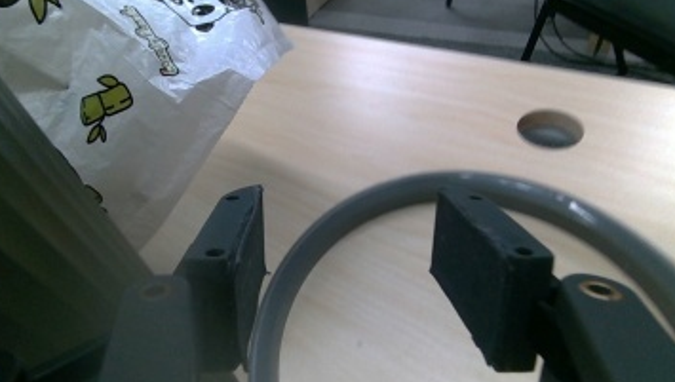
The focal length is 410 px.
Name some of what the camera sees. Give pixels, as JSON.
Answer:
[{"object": "grey wire handle", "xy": [366, 200]}]

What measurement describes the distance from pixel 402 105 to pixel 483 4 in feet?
5.37

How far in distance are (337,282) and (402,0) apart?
189.9 cm

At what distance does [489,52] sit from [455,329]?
1.51 metres

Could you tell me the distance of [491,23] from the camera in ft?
5.49

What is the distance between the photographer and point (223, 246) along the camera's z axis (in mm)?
73

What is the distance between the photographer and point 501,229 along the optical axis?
3.23 inches

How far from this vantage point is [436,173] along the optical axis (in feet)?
1.02

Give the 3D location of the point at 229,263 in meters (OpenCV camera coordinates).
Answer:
(-0.019, 0.012, 0.070)

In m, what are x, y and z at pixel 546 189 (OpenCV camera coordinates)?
(0.143, -0.001, 0.291)

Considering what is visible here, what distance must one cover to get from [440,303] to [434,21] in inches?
67.46

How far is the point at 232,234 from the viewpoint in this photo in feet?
0.25

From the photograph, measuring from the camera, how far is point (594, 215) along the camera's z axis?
27.5 cm

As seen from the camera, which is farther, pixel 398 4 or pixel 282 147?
pixel 398 4

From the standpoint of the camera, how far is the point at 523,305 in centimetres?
7.3

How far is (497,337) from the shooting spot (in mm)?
76

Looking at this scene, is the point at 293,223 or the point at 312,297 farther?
the point at 293,223

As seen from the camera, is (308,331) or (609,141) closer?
(308,331)
